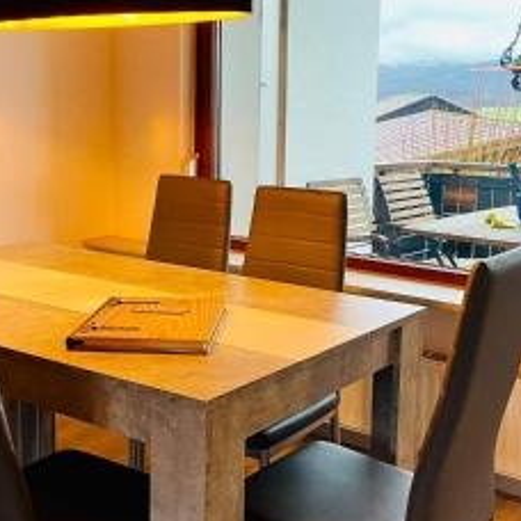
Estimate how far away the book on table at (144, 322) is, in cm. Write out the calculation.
Opposite edges: (71, 332), (217, 332)
True size ≈ 33.7 cm
Size in pixels = 217 - 71 = 146 px
Focal length ≈ 870 px
Distance = focal length × true size / size in pixels = 870 × 33.7 / 146 = 200.8 cm
